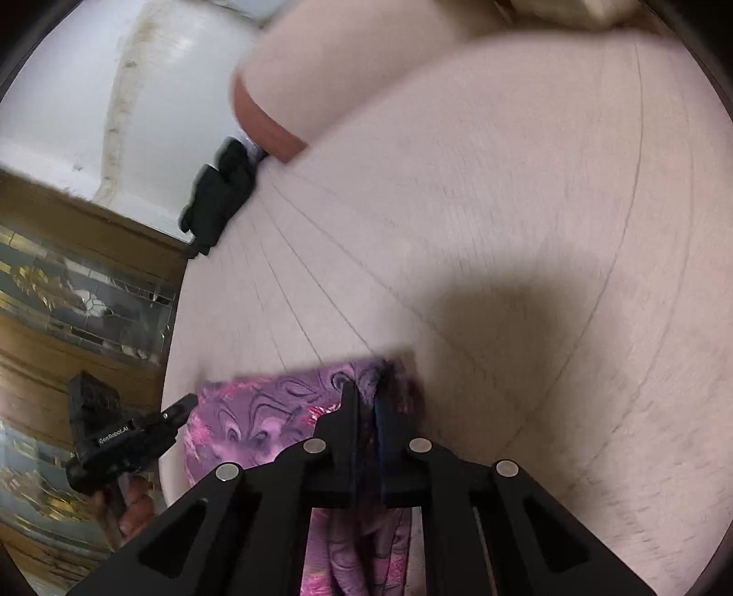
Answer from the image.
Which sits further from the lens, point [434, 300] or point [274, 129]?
point [274, 129]
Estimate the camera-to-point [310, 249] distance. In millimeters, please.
about 255 mm
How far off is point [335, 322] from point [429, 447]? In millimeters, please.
about 128 mm
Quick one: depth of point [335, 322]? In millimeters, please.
about 194 mm
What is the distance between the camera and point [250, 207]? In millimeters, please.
about 462 mm
